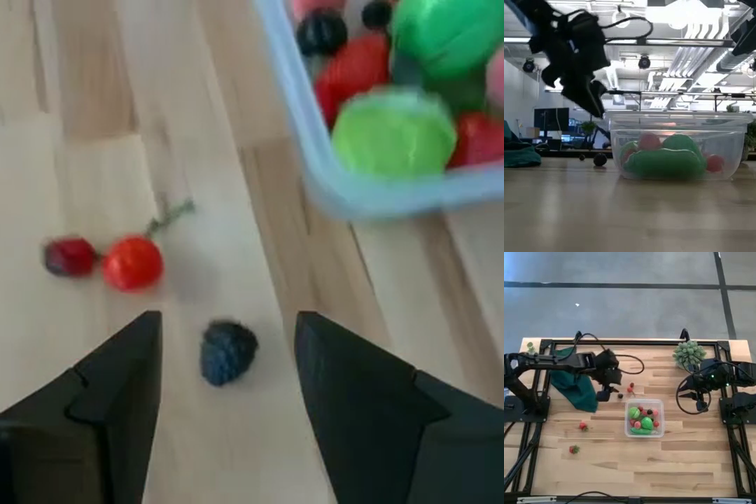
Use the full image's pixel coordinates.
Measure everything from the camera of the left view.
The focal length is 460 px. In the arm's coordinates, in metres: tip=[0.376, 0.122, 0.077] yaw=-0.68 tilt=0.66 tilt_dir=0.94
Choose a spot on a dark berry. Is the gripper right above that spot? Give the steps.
Dark berry: pixel (228, 352)
Spot straight below the gripper: (230, 359)
Offset right in the picture: about -0.001 m
Offset up in the picture: about 0.003 m
Picture right, in the arm's axes = (cos(yaw), sin(yaw)) = (cos(-0.68), sin(-0.68)) = (0.778, -0.629)
Picture up, in the arm's axes = (-sin(yaw), cos(yaw)) = (0.629, 0.778)
Move = offset right * picture right + offset up * picture up = -0.001 * (0.778, -0.629) + 0.003 * (0.629, 0.778) = (0.001, 0.003) m
Target = tip + move = (0.376, 0.122) + (0.001, 0.003) = (0.377, 0.125) m
Length of the move = sqrt(0.001^2 + 0.003^2) = 0.003 m
Lined up (within 0.02 m)? 0.003 < 0.02, so yes
